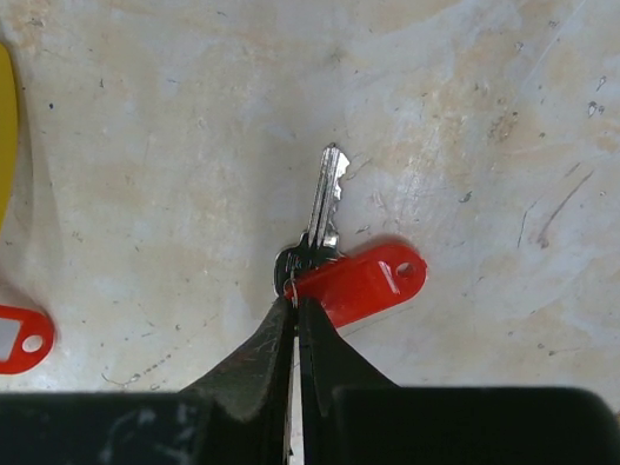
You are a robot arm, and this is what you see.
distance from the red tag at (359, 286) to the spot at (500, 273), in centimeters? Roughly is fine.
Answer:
The distance of the red tag at (359, 286) from the spot at (500, 273) is about 5 cm.
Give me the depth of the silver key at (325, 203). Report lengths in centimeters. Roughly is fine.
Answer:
The silver key at (325, 203) sits 14 cm from the camera.
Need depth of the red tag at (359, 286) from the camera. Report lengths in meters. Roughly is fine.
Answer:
From the lens, the red tag at (359, 286) is about 0.15 m away.
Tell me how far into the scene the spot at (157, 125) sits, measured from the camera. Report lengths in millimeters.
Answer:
The depth of the spot at (157, 125) is 134 mm.
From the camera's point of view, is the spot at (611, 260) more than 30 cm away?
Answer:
nope
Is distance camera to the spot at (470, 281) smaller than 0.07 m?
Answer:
nope
